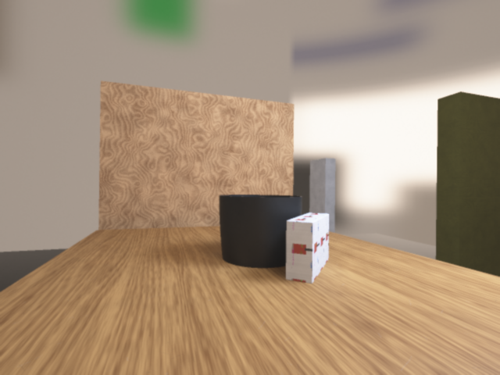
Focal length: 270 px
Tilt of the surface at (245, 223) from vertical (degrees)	3°
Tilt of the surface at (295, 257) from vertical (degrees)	0°
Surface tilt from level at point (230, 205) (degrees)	89°
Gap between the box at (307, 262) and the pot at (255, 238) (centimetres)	0.5 cm
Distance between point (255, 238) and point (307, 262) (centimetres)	9.7 cm
